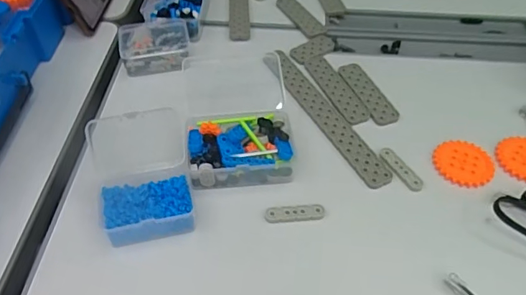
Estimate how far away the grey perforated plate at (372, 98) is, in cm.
48.8
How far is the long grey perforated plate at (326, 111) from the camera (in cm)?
47.4
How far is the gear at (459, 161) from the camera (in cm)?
42.4
